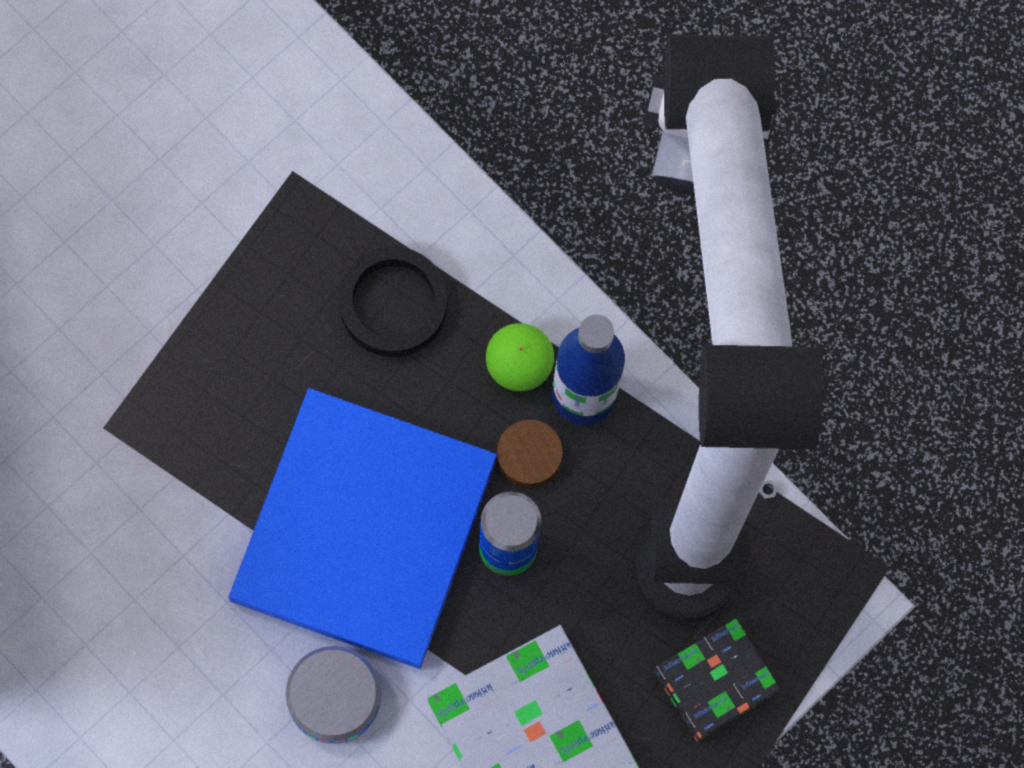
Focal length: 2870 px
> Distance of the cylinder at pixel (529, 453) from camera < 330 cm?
Yes.
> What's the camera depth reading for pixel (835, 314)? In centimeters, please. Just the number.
356
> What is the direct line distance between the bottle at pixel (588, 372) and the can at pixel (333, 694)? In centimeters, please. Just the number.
37
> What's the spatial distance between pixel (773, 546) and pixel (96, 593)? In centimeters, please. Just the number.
62
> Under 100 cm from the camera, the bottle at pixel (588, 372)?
No.
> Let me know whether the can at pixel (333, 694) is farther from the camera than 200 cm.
Yes.
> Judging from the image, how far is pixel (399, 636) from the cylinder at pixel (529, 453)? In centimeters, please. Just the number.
21
